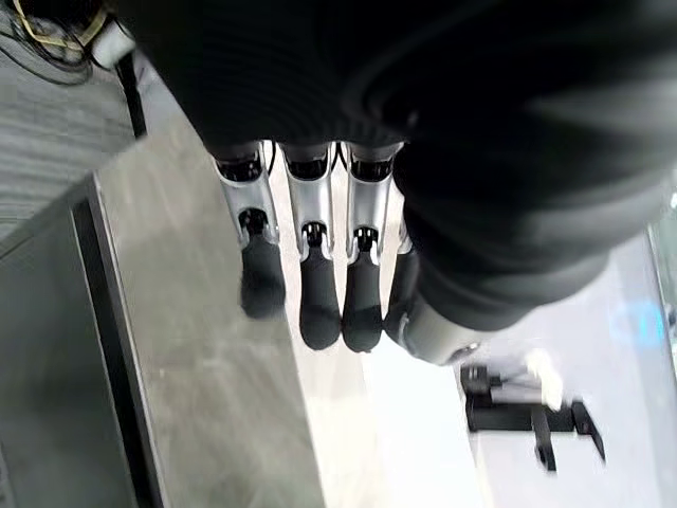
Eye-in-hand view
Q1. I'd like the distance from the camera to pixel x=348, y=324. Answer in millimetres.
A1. 139

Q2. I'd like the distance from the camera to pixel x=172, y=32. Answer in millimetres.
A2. 63

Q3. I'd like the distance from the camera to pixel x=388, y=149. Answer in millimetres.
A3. 104

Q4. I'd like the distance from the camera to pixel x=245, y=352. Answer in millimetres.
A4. 292

